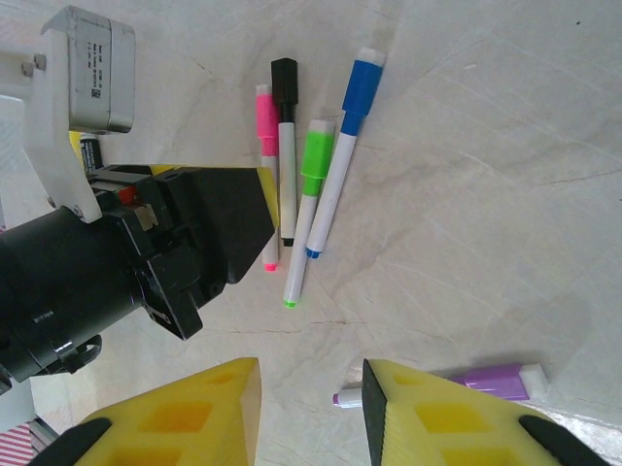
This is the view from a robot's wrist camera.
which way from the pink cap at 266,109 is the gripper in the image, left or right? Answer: right
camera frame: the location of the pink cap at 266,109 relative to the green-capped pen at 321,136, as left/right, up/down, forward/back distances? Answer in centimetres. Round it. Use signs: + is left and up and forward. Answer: +3, +2, +2
